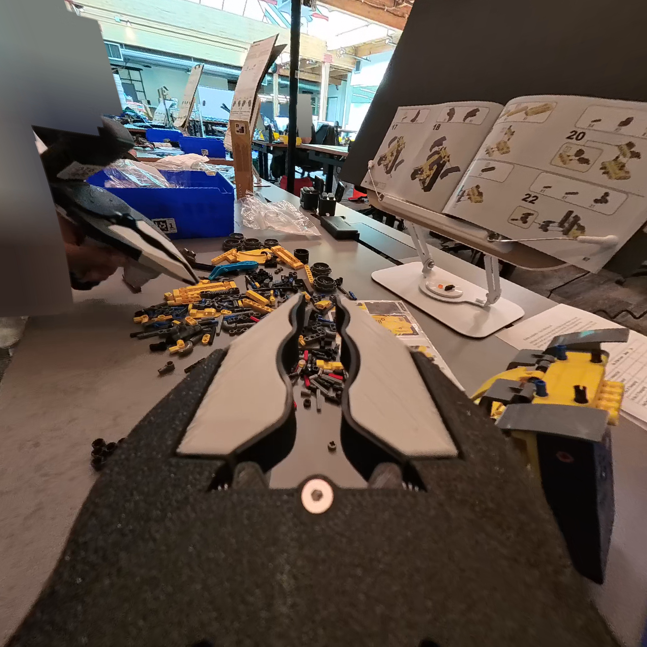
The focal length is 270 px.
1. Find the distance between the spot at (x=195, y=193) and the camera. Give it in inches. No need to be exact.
21 inches
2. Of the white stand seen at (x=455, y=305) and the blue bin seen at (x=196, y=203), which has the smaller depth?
the white stand
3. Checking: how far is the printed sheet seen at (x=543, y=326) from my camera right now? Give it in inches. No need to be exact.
16 inches
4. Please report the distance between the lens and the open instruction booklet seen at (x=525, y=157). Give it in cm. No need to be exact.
27 centimeters
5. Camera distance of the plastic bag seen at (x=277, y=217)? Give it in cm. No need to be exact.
63 centimeters
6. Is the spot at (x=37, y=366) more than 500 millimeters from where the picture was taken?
no
